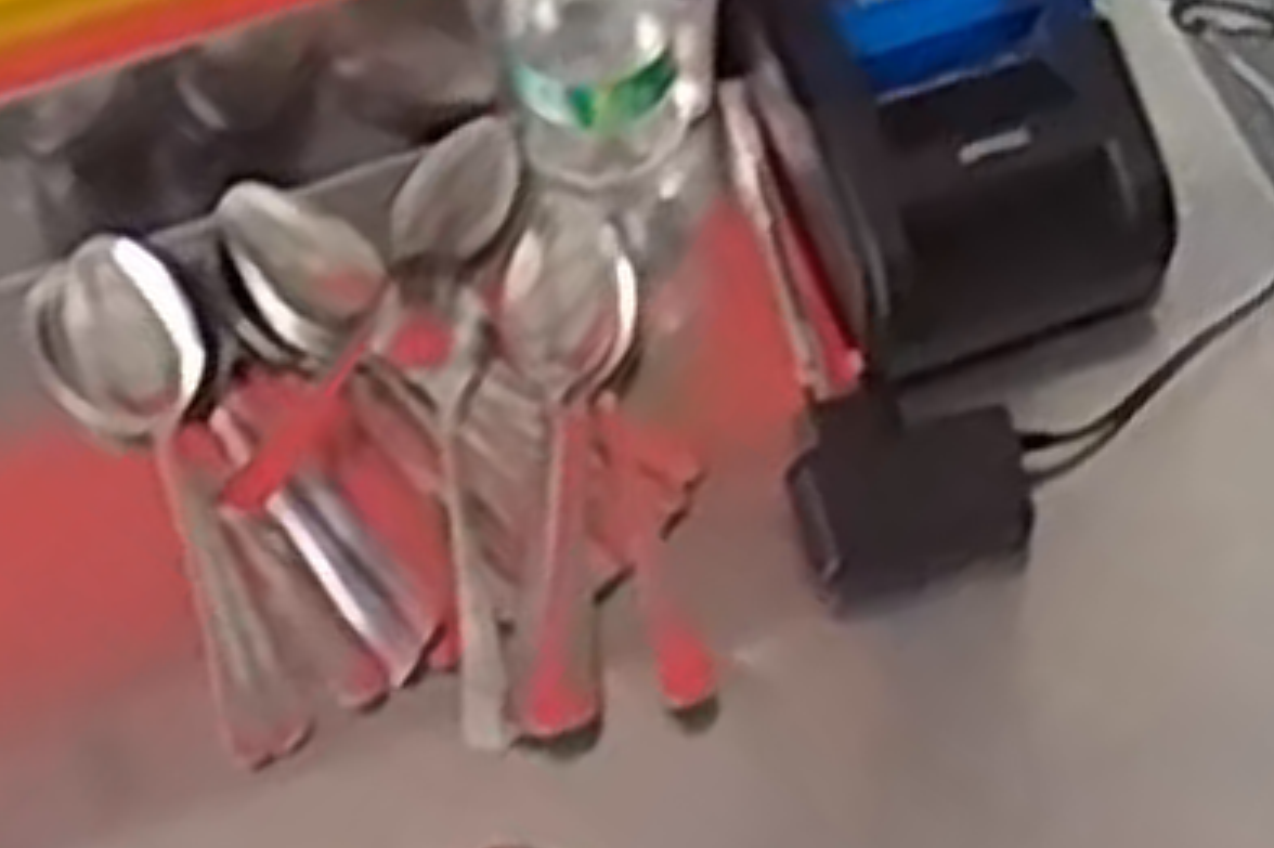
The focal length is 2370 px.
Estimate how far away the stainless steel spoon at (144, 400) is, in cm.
76.1
